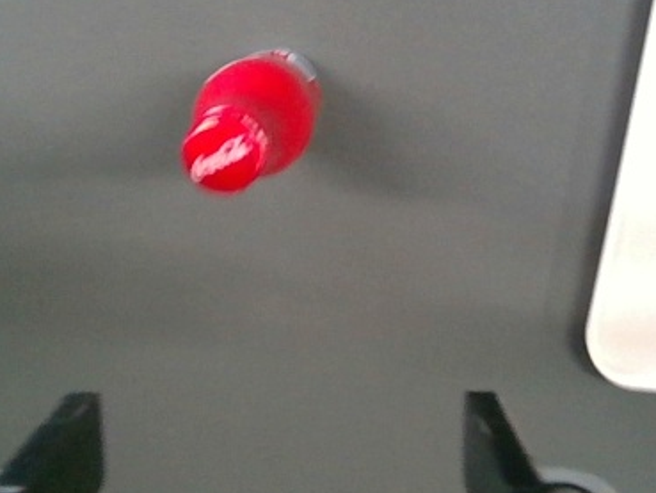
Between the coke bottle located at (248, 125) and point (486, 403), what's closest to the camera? point (486, 403)
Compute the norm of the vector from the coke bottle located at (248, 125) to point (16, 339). 12.0 inches
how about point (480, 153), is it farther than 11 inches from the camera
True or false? true
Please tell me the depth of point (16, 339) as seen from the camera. 17.7 inches
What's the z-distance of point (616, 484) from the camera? 19.1 inches
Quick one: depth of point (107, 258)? 17.0 inches
